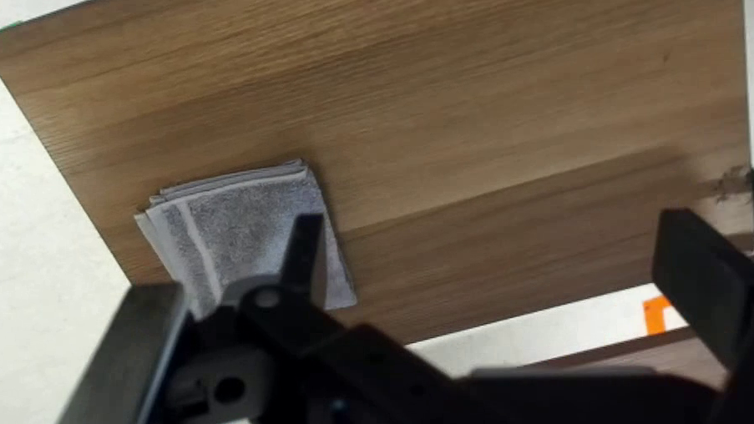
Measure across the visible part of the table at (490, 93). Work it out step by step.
Real span ≈ 61.6 cm
Opposite edges: (78, 198), (742, 30)
Apparent span = √((742 − 78)² + (198 − 30)²) = 685 px
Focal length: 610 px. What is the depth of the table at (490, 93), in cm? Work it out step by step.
Depth = focal length × real span ÷ apparent span = 610 × 61.6 ÷ 685 = 54.9 cm
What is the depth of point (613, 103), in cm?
54.7
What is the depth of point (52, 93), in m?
0.533
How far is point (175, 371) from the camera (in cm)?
10.2
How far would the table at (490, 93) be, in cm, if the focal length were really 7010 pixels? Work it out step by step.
Depth = focal length × real span ÷ apparent span = 7010 × 61.6 ÷ 685 = 630.4 cm
